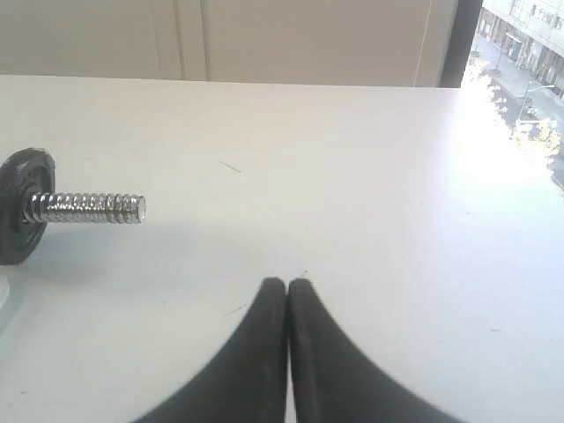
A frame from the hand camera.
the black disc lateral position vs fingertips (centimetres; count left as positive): +17.4
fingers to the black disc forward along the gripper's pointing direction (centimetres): 19.0
